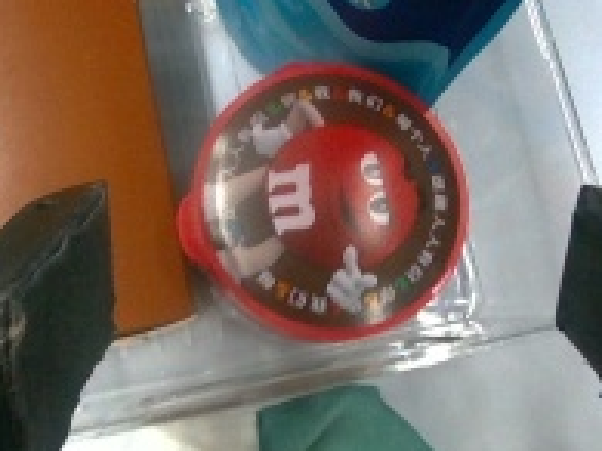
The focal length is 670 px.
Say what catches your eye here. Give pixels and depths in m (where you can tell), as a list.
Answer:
- round red candy tub (325, 199): 0.144 m
- brown box (47, 60): 0.165 m
- clear tray (544, 60)

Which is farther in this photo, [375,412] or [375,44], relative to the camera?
[375,412]

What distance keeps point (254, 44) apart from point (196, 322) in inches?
3.62

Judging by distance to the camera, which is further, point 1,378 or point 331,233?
point 331,233

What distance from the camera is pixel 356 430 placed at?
208 mm

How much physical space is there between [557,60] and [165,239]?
0.180m

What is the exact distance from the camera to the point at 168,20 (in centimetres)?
23.5

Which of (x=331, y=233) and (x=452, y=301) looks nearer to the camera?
(x=331, y=233)

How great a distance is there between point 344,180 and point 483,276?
0.376ft

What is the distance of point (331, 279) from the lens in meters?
0.143

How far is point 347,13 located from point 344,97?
1.9 cm

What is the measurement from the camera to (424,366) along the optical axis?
9.14 inches

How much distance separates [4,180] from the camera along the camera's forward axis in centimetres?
15.8

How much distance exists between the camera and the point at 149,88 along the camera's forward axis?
0.556 feet

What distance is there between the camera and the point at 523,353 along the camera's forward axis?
0.786 feet

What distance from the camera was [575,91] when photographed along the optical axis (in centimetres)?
26.2

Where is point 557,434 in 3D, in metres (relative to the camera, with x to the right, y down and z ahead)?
(0.087, 0.071, 0.236)

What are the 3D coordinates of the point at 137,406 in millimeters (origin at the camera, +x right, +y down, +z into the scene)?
(-52, 57, 212)
